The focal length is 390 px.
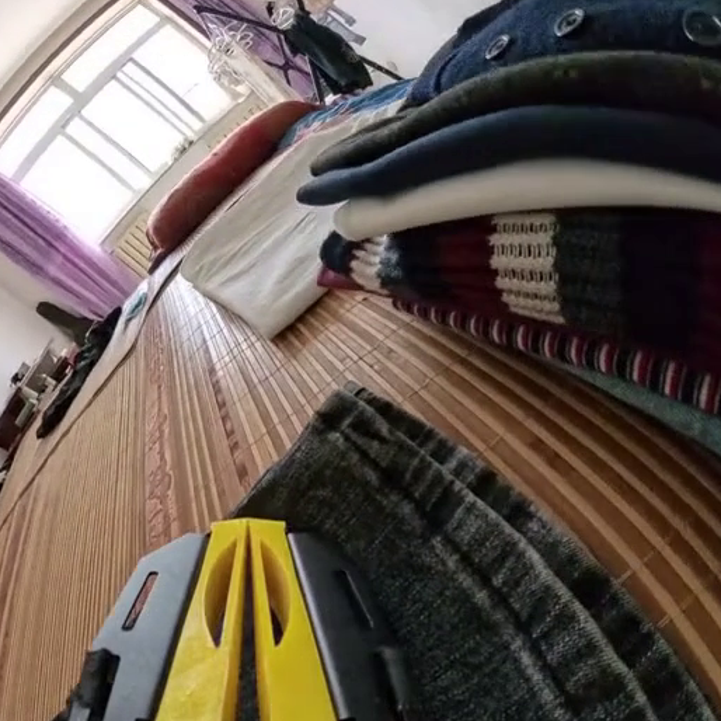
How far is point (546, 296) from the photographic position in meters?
0.127

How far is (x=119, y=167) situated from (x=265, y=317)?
4092 millimetres

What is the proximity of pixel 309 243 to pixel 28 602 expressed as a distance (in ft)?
2.091

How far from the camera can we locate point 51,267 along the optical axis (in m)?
3.030

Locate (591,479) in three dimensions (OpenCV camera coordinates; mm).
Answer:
(88, 37, 135)

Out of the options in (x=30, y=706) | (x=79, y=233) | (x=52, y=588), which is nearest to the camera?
(x=30, y=706)

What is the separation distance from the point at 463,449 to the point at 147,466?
327mm

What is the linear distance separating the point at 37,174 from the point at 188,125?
1.534 m

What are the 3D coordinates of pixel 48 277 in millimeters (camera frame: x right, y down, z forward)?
(-2858, -1013, 3039)

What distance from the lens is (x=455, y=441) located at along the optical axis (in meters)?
0.176

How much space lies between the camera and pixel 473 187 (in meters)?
0.124

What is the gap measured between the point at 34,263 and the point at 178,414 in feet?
12.988

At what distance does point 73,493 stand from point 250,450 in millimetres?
459

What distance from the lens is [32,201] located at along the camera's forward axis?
2.767 metres

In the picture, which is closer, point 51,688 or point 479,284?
point 479,284

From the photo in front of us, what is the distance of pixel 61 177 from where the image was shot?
300.6cm

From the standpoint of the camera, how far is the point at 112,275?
11.005 feet

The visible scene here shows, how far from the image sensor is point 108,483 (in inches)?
16.18

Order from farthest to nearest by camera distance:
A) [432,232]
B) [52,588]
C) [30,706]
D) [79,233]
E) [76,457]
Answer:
[79,233], [76,457], [52,588], [30,706], [432,232]

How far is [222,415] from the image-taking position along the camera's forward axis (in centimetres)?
30.4

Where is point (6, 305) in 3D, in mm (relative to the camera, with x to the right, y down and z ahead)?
(-3279, -797, 2839)

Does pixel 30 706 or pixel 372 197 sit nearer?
pixel 372 197

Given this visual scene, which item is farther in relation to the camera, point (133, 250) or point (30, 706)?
point (133, 250)
